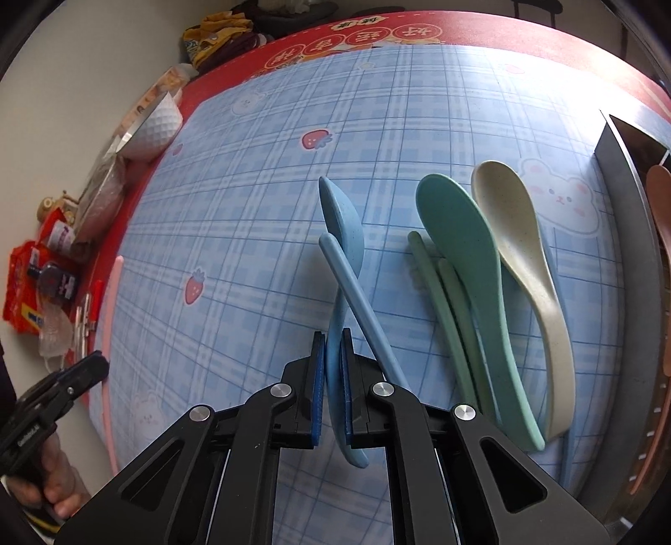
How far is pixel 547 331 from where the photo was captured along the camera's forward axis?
0.080 m

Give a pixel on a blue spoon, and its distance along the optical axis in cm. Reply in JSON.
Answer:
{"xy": [342, 218], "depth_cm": 11.2}

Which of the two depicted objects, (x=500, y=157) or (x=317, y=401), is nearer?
(x=317, y=401)

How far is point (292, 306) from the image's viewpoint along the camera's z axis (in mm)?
152

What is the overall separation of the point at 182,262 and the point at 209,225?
0.042 metres

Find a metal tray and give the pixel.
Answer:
[625,201]

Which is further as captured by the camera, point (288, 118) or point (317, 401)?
point (288, 118)

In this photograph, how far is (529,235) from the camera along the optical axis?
0.331 ft

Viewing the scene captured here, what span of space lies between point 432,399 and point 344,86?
0.274 metres

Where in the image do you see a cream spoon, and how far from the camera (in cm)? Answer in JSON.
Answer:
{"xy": [516, 235], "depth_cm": 10.3}

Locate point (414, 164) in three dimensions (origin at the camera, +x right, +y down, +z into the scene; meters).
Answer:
(0.054, -0.074, 0.151)

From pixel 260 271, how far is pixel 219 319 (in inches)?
1.83

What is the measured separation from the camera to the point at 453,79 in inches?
6.46

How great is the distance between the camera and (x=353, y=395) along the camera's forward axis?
7.8 cm

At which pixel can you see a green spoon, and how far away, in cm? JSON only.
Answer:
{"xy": [461, 247], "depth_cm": 10.7}

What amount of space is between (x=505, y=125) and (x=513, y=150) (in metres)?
0.027

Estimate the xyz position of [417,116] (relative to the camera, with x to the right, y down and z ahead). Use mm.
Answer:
(67, -124, 163)

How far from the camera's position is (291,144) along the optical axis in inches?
7.96

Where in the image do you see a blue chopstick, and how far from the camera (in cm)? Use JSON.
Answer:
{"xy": [357, 302], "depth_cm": 10.0}

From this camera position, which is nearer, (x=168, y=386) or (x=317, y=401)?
(x=317, y=401)

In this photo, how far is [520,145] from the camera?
12.5 cm

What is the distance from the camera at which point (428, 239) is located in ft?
0.436

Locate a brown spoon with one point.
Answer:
[661, 197]
